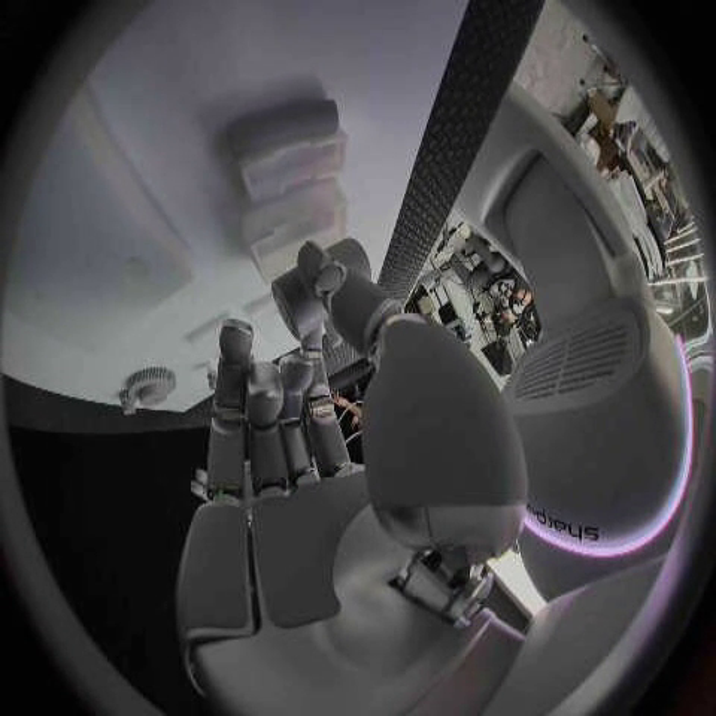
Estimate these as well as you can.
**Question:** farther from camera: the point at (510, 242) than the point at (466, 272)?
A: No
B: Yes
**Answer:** A

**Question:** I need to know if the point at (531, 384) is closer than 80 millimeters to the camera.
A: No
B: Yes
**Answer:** A

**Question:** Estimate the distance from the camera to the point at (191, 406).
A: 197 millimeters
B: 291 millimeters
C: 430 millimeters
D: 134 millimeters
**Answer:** B

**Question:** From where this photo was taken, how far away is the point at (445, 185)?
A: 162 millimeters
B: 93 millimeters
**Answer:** A

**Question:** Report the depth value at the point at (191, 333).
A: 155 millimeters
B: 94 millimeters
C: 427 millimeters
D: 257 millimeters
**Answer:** A

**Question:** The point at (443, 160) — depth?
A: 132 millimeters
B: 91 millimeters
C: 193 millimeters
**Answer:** A

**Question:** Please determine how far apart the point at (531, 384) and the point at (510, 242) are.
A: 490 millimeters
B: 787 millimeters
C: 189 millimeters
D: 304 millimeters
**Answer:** C

